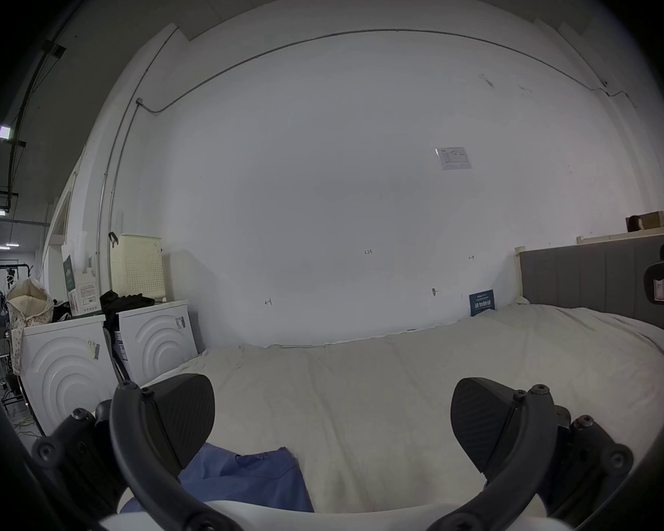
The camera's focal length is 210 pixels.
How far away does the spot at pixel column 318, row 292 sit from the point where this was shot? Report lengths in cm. Estimated at 120.6 cm.
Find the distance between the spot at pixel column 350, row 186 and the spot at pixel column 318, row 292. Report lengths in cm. 64.8 cm or so.
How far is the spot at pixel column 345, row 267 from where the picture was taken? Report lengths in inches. Looks like 46.7 in.
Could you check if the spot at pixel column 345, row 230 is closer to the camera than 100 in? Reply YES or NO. YES
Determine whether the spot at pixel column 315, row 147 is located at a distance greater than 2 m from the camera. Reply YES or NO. NO
